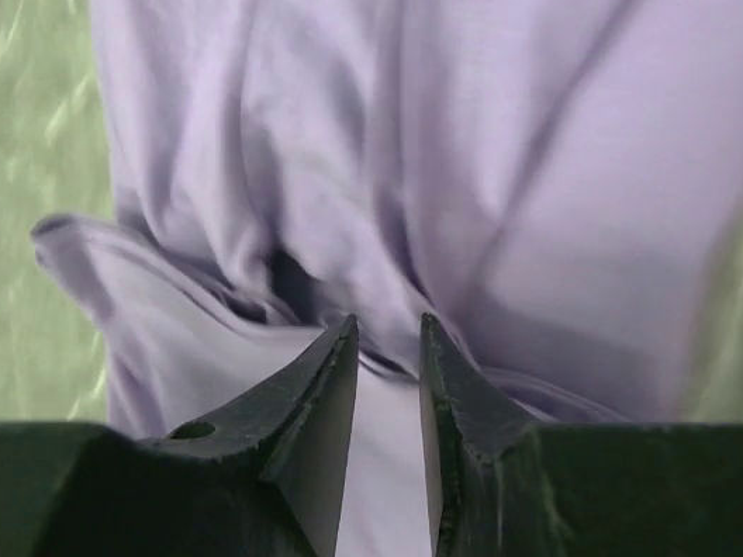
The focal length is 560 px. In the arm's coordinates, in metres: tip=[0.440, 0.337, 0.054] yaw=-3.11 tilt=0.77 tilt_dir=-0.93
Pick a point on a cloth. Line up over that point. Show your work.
Cloth: pixel (510, 130)
Where the gripper would land: (423, 307)
Error right in the picture ≈ 0.024 m
Error up in the picture ≈ 0.052 m
Picture right, in the arm's axes = (cos(yaw), sin(yaw)) = (cos(-3.11), sin(-3.11)) = (-1.000, -0.032)
Picture up, in the arm's axes = (-sin(yaw), cos(yaw)) = (0.032, -1.000)
Move = error right · picture right + error up · picture up = 0.024 · (-1.000, -0.032) + 0.052 · (0.032, -1.000) = (-0.022, -0.053) m
New position = tip + move = (0.440, 0.337) + (-0.022, -0.053) = (0.418, 0.284) m
Distance to move = √((-0.022)² + (-0.053)²) = 0.057 m
Already lined up (within 0.02 m)? 0.057 ≥ 0.02, so no
